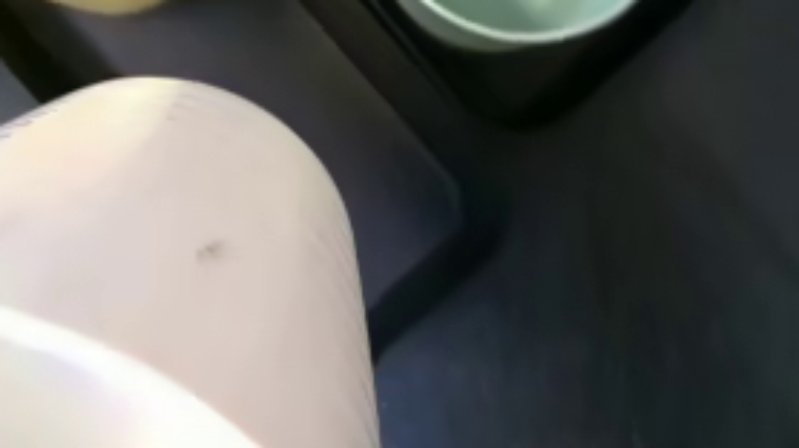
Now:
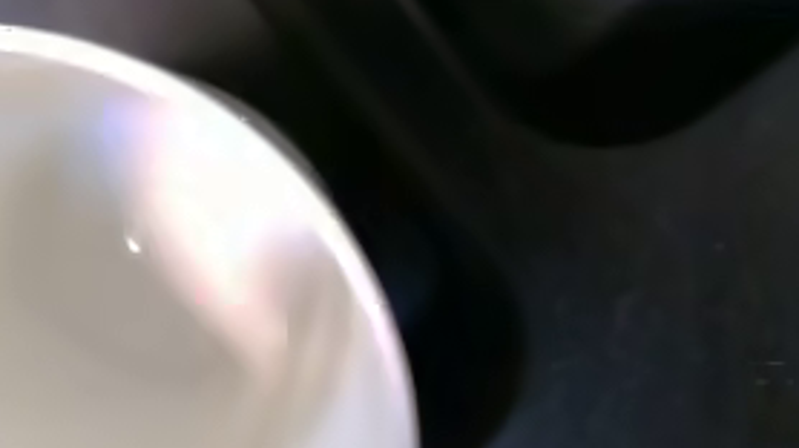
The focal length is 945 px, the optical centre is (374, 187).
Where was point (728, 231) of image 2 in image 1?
[609, 193]
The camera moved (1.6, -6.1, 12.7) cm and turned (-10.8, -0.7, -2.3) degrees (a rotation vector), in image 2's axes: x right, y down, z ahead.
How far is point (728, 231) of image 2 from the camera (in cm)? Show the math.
In image 1: (609, 193)
Lens distortion: small
Corrected for the turn = (609, 193) rotated by (10.8, 0.7, 2.3) degrees = (628, 23)
Shift in y = 23 - 231 = -208 px
Pixels from centre = 23 - 187 = -164 px
Depth = (focal length × move down - pixels from centre × move ahead) / shift = (945 × (-6.1) - (-164) × 12.7) / (-208) = (-5764.5 - (-2082.8)) / (-208) = -3681.7 / (-208) = 17.7 cm
